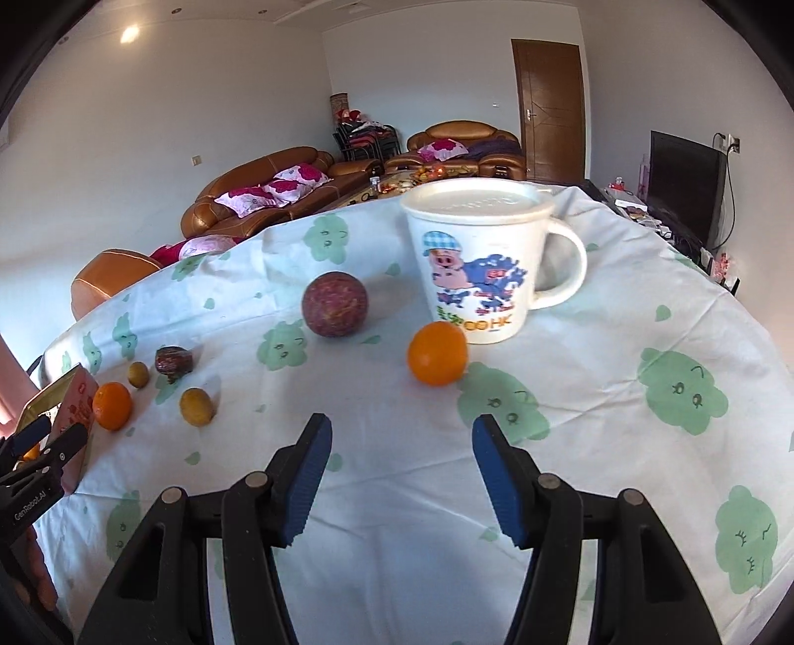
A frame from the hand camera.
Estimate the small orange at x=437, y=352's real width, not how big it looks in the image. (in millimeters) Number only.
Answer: 37
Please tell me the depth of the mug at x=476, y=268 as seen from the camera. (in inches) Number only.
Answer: 6.5
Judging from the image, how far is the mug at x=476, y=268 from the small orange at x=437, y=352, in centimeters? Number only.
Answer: 5.3
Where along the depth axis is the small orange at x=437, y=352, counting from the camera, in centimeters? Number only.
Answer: 17.2
